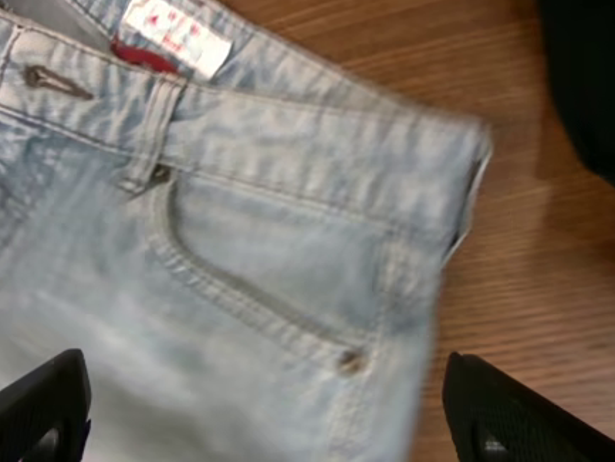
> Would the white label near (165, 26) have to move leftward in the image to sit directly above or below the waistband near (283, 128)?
No.
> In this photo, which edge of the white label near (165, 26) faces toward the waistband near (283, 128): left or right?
Right.
